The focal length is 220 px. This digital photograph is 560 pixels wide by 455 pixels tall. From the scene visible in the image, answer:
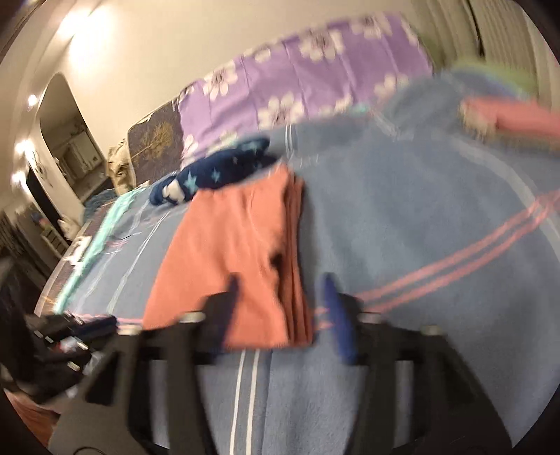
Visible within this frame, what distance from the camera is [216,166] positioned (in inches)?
17.73

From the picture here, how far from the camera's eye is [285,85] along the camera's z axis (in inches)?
35.88

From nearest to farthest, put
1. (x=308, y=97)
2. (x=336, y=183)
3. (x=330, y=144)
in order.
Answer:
(x=336, y=183) < (x=330, y=144) < (x=308, y=97)

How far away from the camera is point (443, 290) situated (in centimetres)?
12.1

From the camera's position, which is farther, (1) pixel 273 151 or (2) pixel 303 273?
(1) pixel 273 151

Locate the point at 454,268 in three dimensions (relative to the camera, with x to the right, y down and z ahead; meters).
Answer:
(0.139, 0.038, 0.126)

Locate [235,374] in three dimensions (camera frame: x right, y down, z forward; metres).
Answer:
(-0.037, 0.124, 0.139)

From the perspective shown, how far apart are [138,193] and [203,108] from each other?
0.609 meters

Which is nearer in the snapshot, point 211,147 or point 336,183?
point 336,183

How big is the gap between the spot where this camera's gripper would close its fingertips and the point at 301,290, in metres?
0.052

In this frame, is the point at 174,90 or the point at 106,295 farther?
the point at 174,90

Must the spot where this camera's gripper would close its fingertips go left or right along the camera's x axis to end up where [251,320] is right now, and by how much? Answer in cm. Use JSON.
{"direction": "left", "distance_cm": 2.5}

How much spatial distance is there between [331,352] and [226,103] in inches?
46.39

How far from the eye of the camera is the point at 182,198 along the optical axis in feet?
1.800

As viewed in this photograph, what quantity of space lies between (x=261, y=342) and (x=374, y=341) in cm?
11.1

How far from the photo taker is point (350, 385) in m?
0.105

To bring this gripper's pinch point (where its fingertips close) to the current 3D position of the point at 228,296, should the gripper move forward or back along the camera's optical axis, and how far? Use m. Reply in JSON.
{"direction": "back", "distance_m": 0.034}

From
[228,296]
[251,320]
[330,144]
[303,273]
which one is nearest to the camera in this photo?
[228,296]

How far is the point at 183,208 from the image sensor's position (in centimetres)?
47.2

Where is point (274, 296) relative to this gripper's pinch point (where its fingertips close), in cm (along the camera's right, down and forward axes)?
(-0.6, 2.3, 3.5)

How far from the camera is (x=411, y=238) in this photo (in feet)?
0.546

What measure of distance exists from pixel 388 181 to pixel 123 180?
1617mm

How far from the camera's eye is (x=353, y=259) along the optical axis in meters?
0.182

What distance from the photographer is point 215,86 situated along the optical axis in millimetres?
1005

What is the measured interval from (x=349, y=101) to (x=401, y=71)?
0.350 meters

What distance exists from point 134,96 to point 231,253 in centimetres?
165.8

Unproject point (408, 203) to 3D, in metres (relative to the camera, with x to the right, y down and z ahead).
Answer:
(0.134, -0.019, 0.195)
